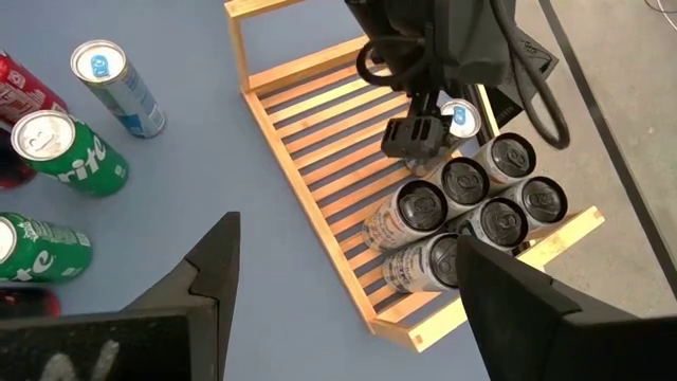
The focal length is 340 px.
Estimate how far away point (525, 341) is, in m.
0.068
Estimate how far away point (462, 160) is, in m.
0.366
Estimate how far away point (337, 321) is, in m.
0.443
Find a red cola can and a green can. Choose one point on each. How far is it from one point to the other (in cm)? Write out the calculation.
Red cola can: at (32, 302), depth ≈ 35.1 cm
Green can: at (57, 144), depth ≈ 33.3 cm
Offset in the image plane ≈ 16.6 cm
Depth offset = 35.1 − 33.3 = 1.8 cm
Total distance = √(offset in the image plane² + depth offset²) = √(16.6² + 1.8²) = 16.7 cm
